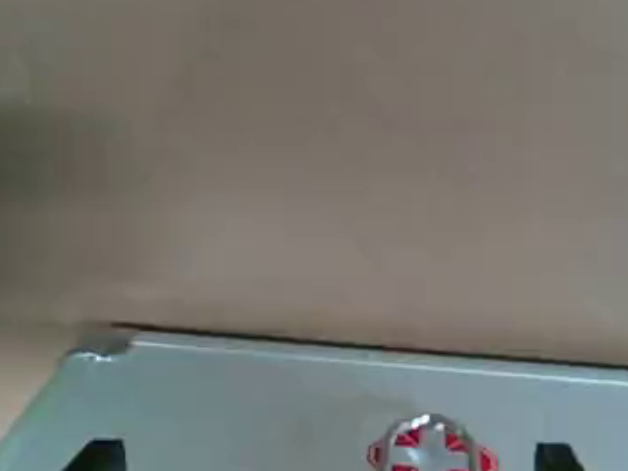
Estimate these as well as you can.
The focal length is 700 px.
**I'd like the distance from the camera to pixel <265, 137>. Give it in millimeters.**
~214 mm

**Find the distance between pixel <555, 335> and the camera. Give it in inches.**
~9.0 in

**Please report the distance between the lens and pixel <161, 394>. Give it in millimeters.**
~219 mm

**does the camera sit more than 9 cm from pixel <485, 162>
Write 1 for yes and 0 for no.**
1

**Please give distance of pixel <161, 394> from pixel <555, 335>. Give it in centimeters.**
~13.0 cm

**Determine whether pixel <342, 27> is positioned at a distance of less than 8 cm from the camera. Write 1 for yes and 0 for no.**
0

